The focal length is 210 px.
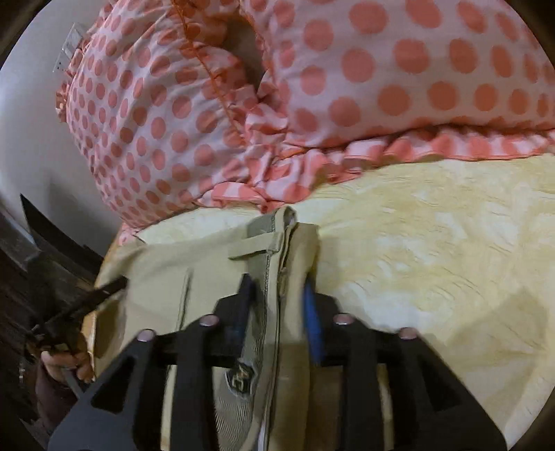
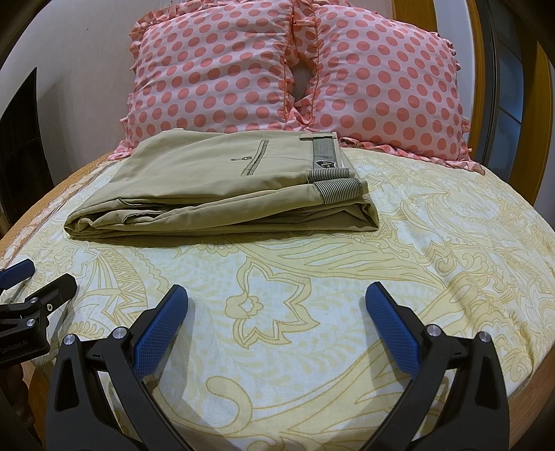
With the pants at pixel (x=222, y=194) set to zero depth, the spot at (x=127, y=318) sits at -0.052 metres.
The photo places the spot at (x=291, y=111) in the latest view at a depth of 0.400 metres.
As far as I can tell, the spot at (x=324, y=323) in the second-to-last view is 0.078 metres from the camera.
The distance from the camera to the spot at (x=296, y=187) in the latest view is 0.150 metres.
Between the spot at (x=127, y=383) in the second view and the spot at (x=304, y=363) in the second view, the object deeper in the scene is the spot at (x=304, y=363) in the second view.
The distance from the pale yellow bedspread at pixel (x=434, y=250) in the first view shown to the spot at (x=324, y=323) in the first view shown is 0.093 metres.
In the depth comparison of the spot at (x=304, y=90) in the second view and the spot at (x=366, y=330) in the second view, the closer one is the spot at (x=366, y=330) in the second view.
